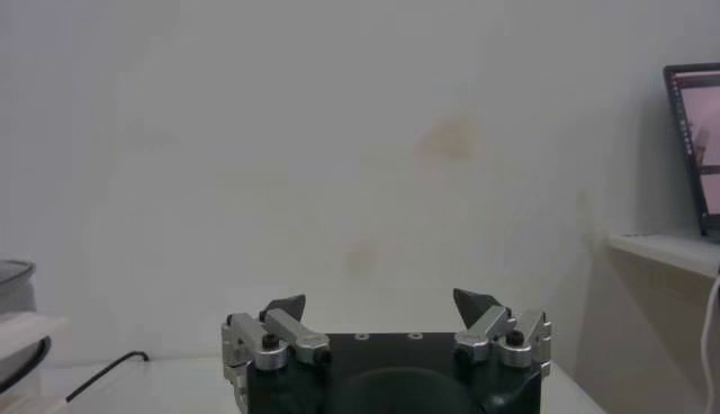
depth from camera for the spot at 297,222
Tell me briefly. About 579 mm from the camera.
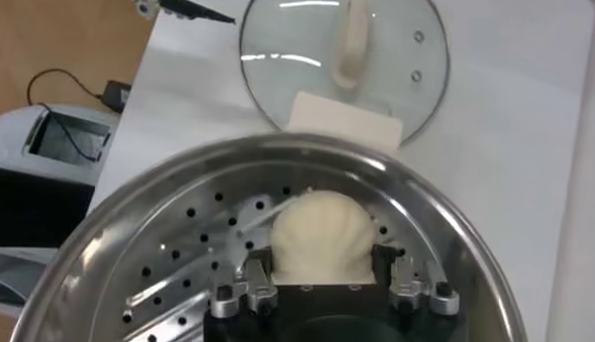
depth from camera for the spot at 244,14
Tell me briefly. About 449 mm from the camera.
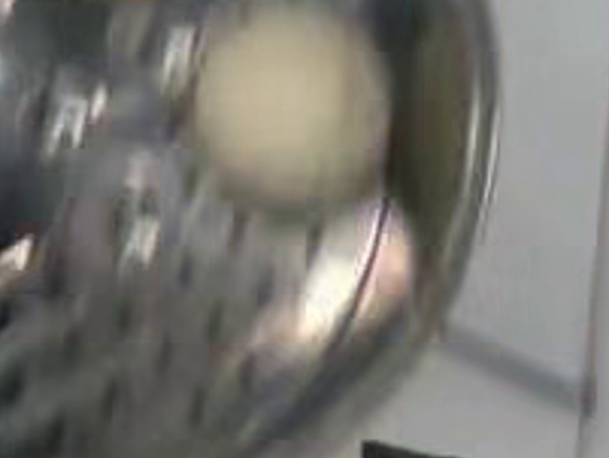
depth from camera for the spot at 116,210
Tell me briefly. About 370 mm from the camera.
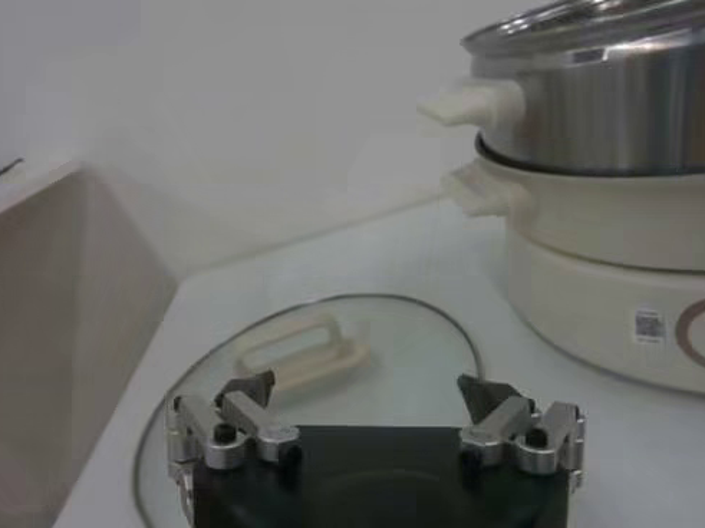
depth from camera for the spot at 531,201
Tell me briefly. About 289 mm from the camera.
